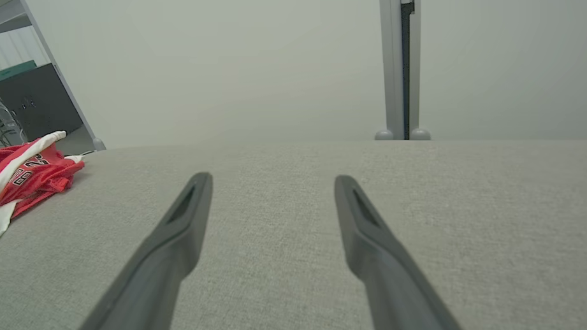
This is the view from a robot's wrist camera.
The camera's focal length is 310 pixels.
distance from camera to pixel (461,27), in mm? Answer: About 539 millimeters from the camera.
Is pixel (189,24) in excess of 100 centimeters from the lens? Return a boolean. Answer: false
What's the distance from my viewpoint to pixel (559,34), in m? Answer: 0.496 meters.
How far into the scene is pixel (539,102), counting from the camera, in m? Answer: It's about 0.557 meters away.
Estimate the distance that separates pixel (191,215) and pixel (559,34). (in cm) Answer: That's roughly 64.9 centimeters.
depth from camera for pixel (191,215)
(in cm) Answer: 8.4 centimeters from the camera.
